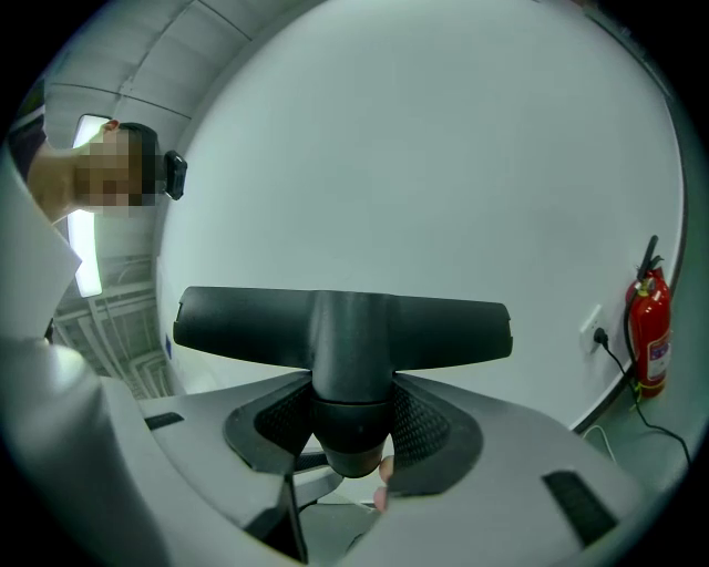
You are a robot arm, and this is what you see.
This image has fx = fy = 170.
Query: Compared with the floor nozzle at (343, 326), is the point at (441, 143) closer to the camera?
Result: no
Query: How far away from the viewer does the point at (305, 140) sit? Round it.
Result: approx. 34 cm
Query: Depth to the point at (335, 163), please. Round it.
Result: approx. 33 cm
